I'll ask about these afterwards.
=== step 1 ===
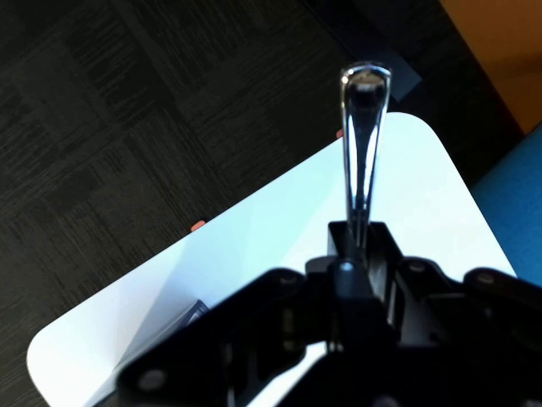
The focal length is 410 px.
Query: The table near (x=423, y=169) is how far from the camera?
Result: approx. 329 millimetres
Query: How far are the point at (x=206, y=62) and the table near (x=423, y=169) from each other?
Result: approx. 729 millimetres
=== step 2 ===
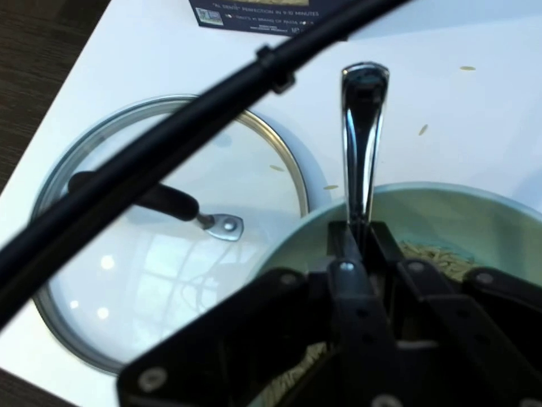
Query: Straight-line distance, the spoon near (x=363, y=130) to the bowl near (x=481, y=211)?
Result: approx. 71 millimetres
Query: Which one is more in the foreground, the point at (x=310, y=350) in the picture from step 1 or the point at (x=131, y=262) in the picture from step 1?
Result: the point at (x=310, y=350) in the picture from step 1
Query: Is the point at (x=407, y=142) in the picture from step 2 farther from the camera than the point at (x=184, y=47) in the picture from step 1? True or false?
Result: false
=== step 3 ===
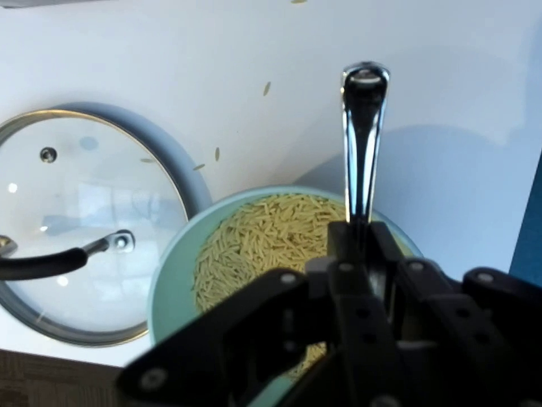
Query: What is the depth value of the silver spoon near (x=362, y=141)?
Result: approx. 156 millimetres
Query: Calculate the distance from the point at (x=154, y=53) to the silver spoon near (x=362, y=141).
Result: approx. 164 millimetres
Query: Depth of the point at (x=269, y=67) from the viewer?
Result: approx. 252 millimetres
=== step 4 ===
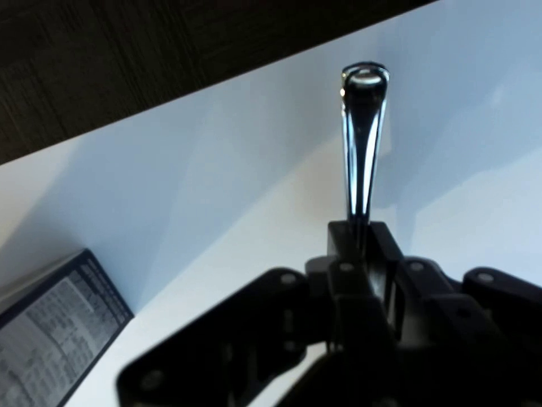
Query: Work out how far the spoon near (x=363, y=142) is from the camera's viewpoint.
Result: approx. 157 millimetres
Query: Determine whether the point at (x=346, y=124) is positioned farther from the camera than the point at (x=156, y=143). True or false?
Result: false
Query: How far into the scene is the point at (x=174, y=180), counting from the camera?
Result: approx. 197 millimetres
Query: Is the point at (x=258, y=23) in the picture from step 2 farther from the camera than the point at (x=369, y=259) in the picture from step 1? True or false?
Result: true
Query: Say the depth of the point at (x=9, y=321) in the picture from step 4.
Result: approx. 154 millimetres
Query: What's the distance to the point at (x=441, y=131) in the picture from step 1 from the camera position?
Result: approx. 903 millimetres
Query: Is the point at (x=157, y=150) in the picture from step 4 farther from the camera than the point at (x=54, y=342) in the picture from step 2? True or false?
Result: false
